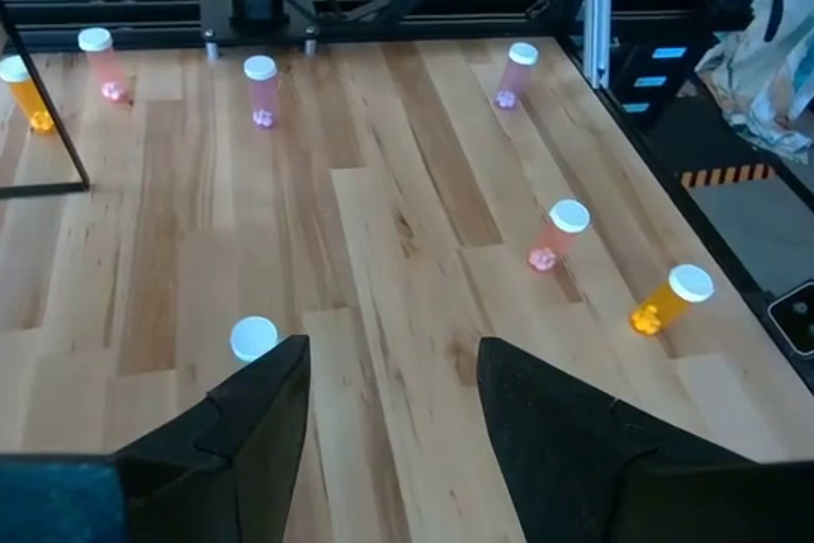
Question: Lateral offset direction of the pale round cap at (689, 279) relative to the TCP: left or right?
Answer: The answer is right.

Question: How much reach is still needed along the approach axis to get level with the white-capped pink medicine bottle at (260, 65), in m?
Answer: Roughly 0.366 m ahead of the tips.

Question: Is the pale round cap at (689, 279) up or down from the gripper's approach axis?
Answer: For pointing at the pale round cap at (689, 279), the required vertical shift in the end effector's frame is down.

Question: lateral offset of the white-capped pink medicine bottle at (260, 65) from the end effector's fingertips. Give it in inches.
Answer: Roughly 3.9 in left for the white-capped pink medicine bottle at (260, 65).

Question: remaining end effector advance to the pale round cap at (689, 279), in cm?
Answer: Something like 21.3 cm.

